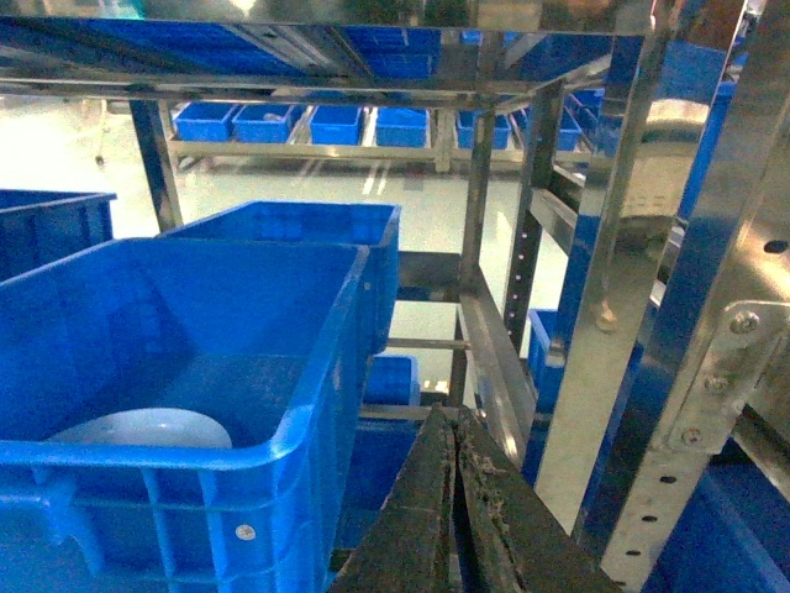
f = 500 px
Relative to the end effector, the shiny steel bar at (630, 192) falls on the right.
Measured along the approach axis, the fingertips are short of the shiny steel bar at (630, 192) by 6.5 inches.
